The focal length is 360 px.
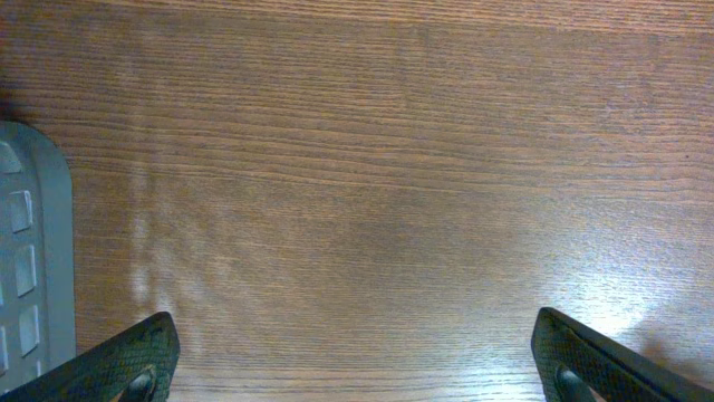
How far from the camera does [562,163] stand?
0.24 metres

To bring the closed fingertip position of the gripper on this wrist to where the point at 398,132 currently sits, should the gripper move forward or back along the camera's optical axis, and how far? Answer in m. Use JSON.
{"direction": "forward", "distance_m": 0.141}

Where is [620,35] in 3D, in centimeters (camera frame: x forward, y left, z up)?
(22.4, -16.4, 10.4)

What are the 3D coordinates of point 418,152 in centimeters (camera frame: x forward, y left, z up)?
(23.9, -4.0, 3.3)

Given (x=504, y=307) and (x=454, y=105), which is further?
(x=504, y=307)

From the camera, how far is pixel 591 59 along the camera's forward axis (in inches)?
8.94

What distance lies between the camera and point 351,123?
0.24 meters

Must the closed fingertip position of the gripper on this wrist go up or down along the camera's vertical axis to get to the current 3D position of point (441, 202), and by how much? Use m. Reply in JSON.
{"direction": "up", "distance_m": 0.033}

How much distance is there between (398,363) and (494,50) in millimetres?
225

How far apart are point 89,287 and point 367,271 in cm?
20.0

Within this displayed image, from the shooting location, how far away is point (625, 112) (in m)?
0.23

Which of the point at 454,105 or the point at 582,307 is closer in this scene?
the point at 454,105

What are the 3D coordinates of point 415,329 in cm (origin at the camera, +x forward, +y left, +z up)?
(26.2, -4.1, -9.3)

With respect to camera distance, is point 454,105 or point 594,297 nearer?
point 454,105

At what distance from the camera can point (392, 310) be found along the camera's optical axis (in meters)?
0.26

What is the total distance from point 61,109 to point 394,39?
0.22 metres

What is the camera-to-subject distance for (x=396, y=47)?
0.744ft

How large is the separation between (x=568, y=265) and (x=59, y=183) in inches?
13.59

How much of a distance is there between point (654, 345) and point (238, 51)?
1.172 ft

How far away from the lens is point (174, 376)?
0.27 meters

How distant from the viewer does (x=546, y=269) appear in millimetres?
253

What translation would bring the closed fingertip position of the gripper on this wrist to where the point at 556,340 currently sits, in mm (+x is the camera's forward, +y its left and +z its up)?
(-11, -48, 1)

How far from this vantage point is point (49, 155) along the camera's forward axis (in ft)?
0.74

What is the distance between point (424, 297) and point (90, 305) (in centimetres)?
24.1

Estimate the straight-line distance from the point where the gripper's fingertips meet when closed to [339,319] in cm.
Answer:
17.4
